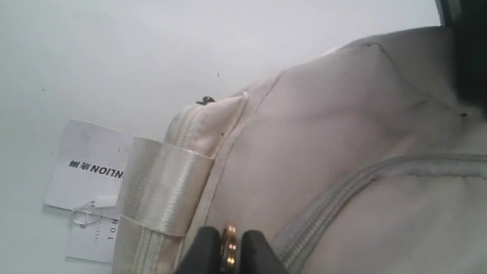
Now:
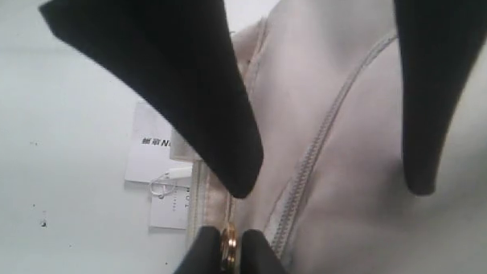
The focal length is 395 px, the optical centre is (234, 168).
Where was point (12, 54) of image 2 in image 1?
out of view
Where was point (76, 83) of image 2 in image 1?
[0, 88]
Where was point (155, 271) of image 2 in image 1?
out of view
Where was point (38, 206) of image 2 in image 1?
out of view
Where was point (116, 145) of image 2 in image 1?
[39, 163]
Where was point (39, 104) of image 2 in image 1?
out of view
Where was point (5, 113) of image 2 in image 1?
out of view
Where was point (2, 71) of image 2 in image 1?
out of view
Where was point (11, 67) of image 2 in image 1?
out of view
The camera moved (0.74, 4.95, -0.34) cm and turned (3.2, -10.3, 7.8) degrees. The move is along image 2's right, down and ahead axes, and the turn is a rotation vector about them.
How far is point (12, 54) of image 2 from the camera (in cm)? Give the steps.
In image 1: out of view, so can't triangulate
Depth ≈ 34.8 cm
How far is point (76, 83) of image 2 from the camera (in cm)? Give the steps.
In image 1: (0, 88)
Lens distortion: small
Corrected for the turn = (0, 88) rotated by (-3.2, 10.3, -7.8) degrees = (82, 141)
Shift in y = 141 − 83 = 58 px
Pixels from centre = 141 − 168 = -27 px
Depth = (focal length × move down − pixels from centre × move ahead) ÷ shift = (395 × 4.95 − (-27) × (-0.34)) ÷ 58 = (1955.25 − 9.18) ÷ 58 = 1946.07 ÷ 58 = 33.6 cm
